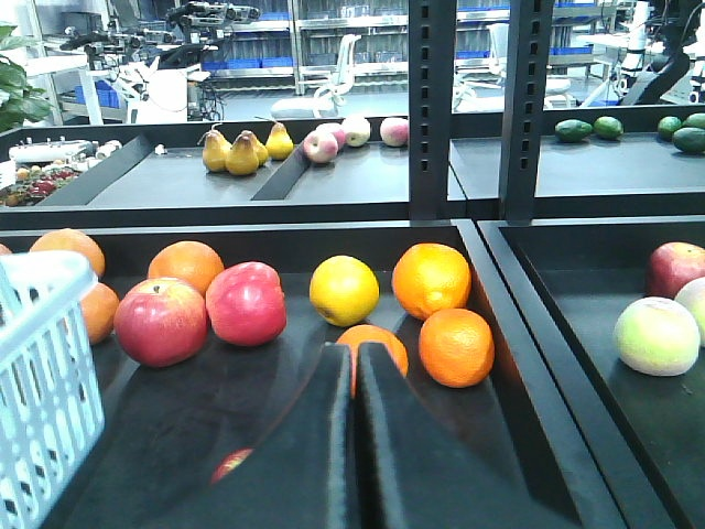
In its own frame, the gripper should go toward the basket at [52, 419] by 19.8cm left and 17.2cm down.
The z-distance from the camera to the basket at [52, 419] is 37.6cm.
